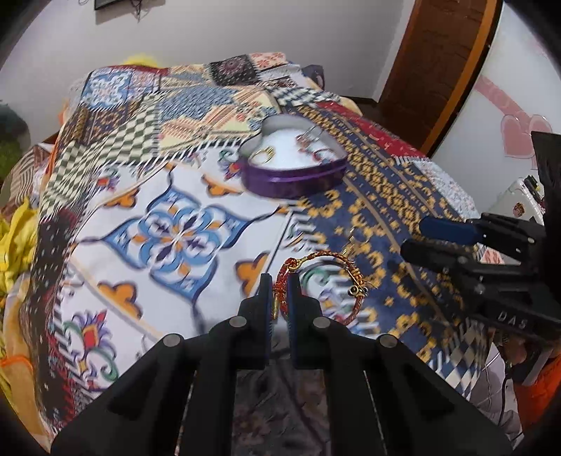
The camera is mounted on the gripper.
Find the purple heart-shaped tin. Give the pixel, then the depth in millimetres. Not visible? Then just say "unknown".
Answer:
column 295, row 175, 173 millimetres
